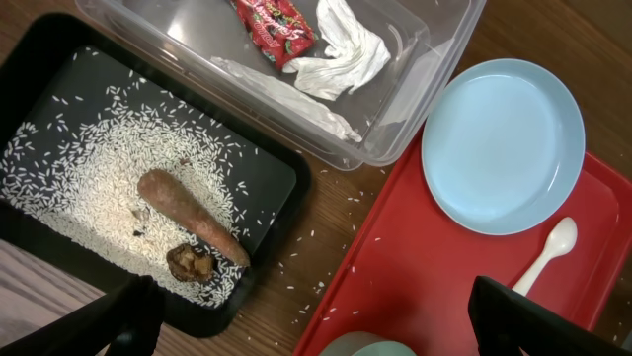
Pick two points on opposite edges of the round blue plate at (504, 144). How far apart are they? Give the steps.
Physical size ≈ 18.9 cm
Opposite edges: (458, 222), (549, 72)
Apparent size = √((549 − 458)² + (222 − 72)²) = 175 px
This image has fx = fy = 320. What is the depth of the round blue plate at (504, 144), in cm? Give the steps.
Distance = focal length × physical size ÷ apparent size = 320 × 18.9 ÷ 175 = 34.6 cm
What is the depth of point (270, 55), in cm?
31.2
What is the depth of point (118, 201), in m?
0.300
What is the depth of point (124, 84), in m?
0.304
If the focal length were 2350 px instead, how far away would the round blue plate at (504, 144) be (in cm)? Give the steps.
Distance = focal length × physical size ÷ apparent size = 2350 × 18.9 ÷ 175 = 253.8 cm
